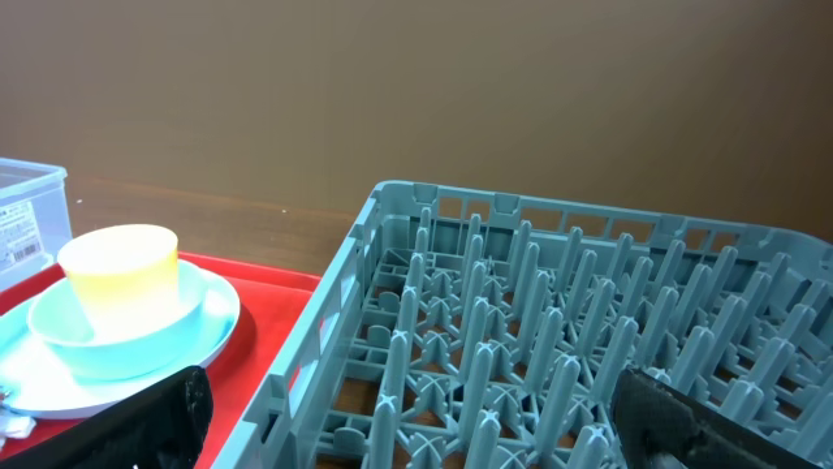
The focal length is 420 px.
distance, fingertips to the small yellow cup (m): 0.30
tool tip to the small light blue bowl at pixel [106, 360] (m): 0.29
